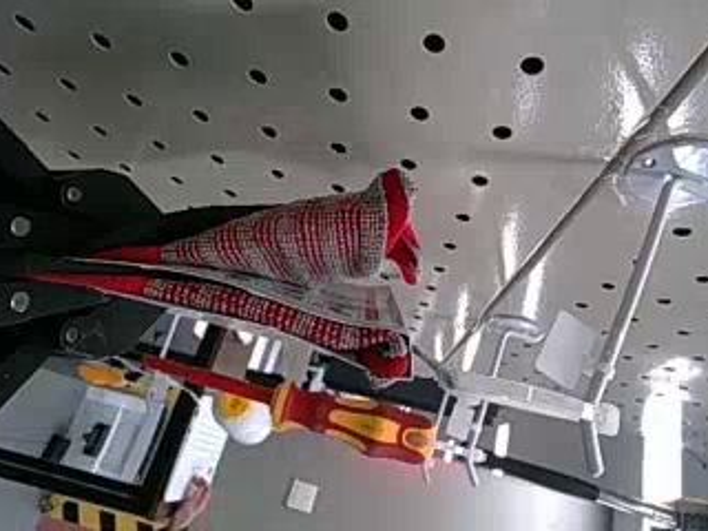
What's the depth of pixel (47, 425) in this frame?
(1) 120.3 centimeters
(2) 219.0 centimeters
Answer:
2
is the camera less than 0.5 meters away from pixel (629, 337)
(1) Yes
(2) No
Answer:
1
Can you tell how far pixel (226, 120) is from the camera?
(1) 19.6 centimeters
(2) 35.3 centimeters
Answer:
1
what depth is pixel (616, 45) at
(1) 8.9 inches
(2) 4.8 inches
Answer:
2
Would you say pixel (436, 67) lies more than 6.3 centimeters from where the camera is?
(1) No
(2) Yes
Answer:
2
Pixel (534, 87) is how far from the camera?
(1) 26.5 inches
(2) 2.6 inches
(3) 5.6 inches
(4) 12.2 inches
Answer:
3
